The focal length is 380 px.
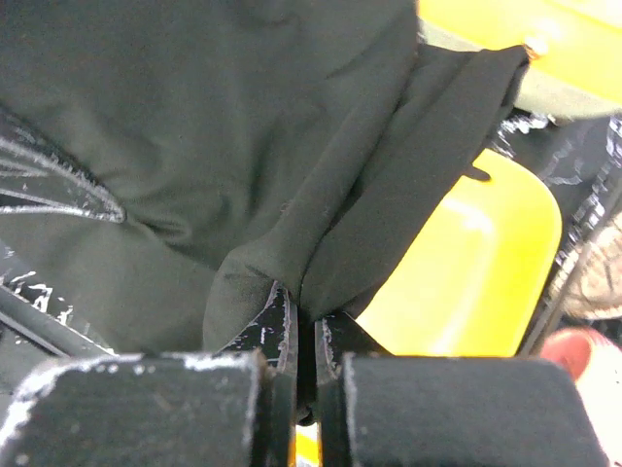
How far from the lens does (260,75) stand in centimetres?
18.2

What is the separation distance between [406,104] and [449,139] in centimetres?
2.6

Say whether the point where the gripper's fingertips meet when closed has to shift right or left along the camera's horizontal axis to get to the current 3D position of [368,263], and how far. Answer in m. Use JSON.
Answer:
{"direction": "right", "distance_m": 0.019}

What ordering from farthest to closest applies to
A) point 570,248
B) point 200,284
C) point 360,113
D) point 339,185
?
point 570,248, point 200,284, point 360,113, point 339,185

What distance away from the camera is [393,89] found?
16.9 centimetres

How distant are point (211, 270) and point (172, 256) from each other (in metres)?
0.020

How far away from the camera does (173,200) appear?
6.84 inches

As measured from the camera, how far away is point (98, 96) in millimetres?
156

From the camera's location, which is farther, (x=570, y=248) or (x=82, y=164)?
(x=570, y=248)

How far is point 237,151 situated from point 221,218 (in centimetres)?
3.2

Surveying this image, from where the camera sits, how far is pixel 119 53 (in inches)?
6.30

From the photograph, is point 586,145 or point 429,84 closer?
point 429,84

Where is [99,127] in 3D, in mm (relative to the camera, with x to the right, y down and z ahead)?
(-90, -46, 157)

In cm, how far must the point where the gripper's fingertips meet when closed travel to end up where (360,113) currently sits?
7.5

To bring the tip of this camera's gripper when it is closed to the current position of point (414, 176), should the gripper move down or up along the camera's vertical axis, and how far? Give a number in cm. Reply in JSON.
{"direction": "up", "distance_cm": 4.3}

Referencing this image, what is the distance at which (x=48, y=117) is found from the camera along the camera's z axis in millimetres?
150

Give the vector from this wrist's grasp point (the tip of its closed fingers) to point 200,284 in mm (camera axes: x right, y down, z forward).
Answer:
(-53, 3, 35)

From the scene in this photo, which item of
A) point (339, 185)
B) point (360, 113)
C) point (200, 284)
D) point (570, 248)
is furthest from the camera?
point (570, 248)

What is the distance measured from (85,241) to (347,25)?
16.8 centimetres

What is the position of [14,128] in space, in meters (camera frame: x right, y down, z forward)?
(-0.113, -0.041, 0.142)

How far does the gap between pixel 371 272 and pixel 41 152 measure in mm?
136

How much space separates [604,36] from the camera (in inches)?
11.18

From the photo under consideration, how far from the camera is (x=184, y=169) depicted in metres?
0.171

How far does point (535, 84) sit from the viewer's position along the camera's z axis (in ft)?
1.226

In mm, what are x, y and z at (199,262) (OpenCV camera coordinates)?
(-56, 12, 184)

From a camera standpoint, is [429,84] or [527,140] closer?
[429,84]

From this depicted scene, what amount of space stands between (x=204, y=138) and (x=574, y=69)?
33.3 cm
